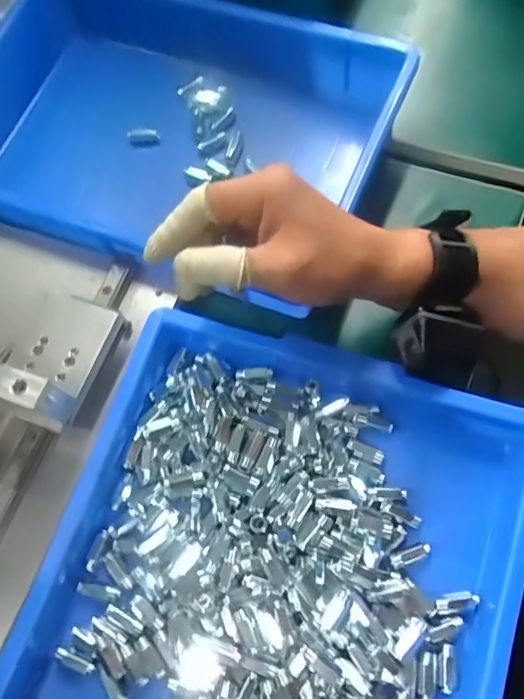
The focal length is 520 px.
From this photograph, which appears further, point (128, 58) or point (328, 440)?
point (128, 58)

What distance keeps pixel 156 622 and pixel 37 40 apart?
518mm

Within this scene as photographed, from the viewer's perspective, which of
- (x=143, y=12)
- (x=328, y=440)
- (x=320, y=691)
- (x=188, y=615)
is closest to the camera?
(x=320, y=691)

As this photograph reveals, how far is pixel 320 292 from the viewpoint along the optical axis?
312mm

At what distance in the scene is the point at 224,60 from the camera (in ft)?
1.667

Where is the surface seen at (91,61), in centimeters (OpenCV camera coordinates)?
(-16.6, -28.0, 54.4)

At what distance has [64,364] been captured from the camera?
14.50 inches

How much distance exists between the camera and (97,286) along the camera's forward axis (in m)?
0.432

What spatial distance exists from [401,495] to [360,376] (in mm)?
88

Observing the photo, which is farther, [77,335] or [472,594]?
[77,335]

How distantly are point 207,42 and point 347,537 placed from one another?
0.445 m

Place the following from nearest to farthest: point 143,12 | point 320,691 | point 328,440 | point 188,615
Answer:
1. point 320,691
2. point 188,615
3. point 328,440
4. point 143,12

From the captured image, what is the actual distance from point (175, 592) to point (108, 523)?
7.0cm

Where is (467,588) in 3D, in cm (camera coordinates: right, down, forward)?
(13.6, 15.8, 33.0)

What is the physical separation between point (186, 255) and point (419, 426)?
0.203 metres

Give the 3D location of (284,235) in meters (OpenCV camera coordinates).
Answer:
(0.013, -0.063, 0.299)

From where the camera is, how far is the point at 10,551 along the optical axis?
0.360 m

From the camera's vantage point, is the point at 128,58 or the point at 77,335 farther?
the point at 128,58

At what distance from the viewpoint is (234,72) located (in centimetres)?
51.5

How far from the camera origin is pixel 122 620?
1.132ft

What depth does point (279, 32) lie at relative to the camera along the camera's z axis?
462 millimetres

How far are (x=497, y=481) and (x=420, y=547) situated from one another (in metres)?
0.072

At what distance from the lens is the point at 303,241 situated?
30.0 centimetres
